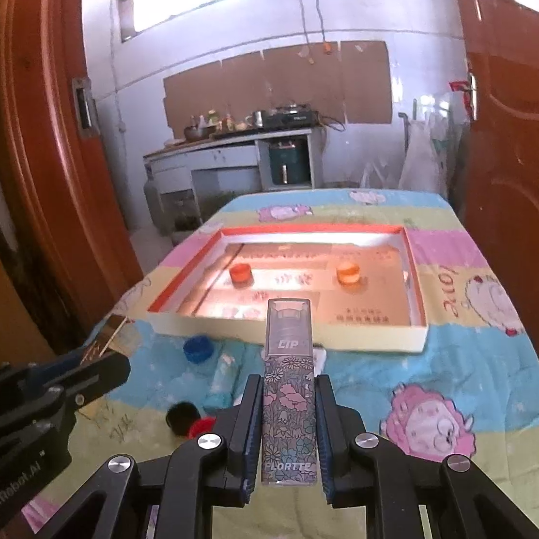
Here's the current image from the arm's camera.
* **the floral-printed lip-gloss tube at (289,462) - width (mm):** 19
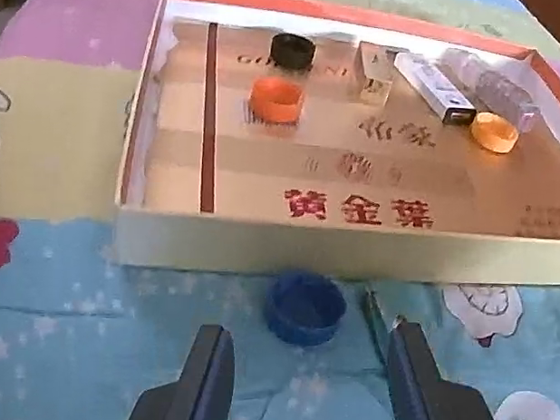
* **the blue cap at (302,305) - width (mm):** 30
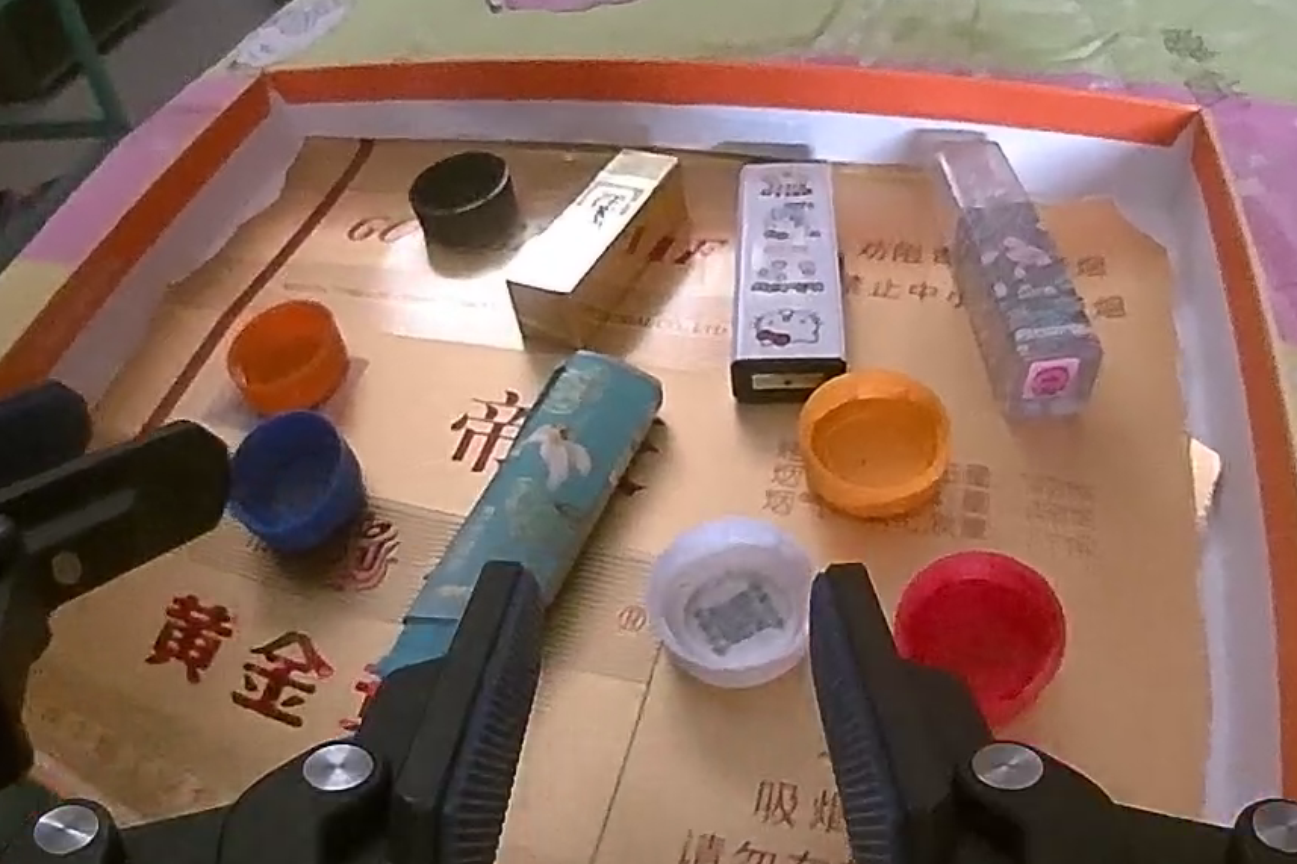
* **the black cap at (468,208) - width (mm):** 29
